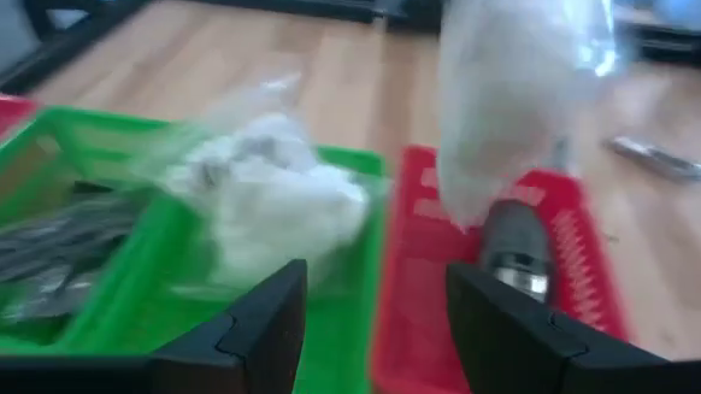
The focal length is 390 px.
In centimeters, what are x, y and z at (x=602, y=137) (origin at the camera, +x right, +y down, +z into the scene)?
(24.4, -5.7, 37.7)

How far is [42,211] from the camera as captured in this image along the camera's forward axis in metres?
0.253

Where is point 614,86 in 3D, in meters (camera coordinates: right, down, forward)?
(0.303, -0.127, 0.448)

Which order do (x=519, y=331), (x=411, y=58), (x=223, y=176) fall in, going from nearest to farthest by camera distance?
1. (x=519, y=331)
2. (x=223, y=176)
3. (x=411, y=58)

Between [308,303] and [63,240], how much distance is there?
0.459 ft

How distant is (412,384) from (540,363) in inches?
4.05

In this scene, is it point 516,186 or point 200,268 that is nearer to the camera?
point 200,268

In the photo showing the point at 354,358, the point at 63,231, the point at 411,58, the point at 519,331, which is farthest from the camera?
the point at 411,58

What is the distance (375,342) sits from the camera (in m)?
0.163

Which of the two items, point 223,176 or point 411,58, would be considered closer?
point 223,176

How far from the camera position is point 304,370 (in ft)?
0.681

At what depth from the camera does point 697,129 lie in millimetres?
397

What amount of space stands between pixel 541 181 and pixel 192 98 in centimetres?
31.3

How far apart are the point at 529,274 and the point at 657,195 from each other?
0.198 metres

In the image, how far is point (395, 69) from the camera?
0.441m

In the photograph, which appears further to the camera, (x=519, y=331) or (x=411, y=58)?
(x=411, y=58)

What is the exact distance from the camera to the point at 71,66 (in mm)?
399

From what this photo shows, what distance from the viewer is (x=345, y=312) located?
0.760 feet

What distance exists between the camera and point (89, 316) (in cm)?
16.3

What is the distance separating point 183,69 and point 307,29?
16.6 centimetres

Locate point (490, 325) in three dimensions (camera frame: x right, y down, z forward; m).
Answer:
(0.028, 0.026, 0.079)

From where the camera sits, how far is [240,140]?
7.76 inches

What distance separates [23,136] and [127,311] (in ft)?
0.506
